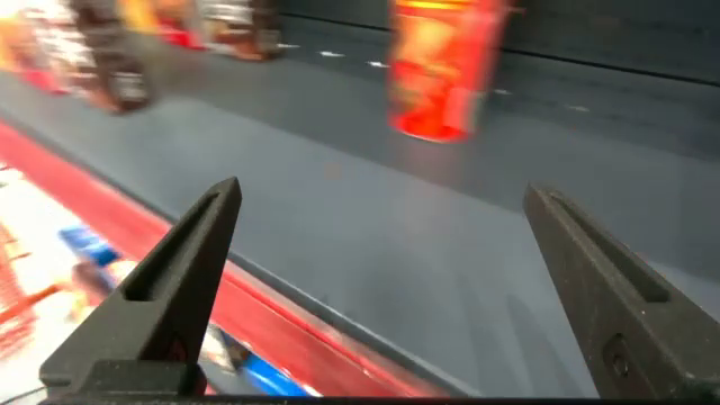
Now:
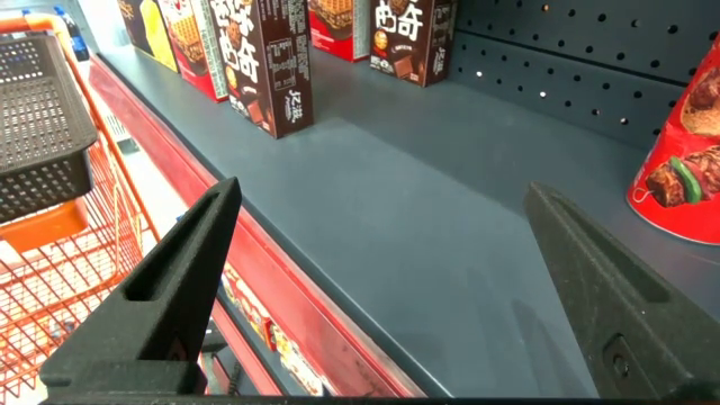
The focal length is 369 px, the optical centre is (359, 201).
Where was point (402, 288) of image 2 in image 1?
hidden
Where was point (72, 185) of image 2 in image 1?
out of view
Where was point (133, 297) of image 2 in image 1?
on the gripper
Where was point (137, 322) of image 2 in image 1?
on the gripper
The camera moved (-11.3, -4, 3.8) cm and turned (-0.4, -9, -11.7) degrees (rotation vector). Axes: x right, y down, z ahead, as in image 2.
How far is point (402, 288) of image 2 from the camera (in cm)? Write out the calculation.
In image 1: hidden, so can't triangulate
Depth ≈ 23.9 cm
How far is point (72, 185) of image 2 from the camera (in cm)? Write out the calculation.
In image 1: out of view, so can't triangulate
Depth ≈ 47.1 cm
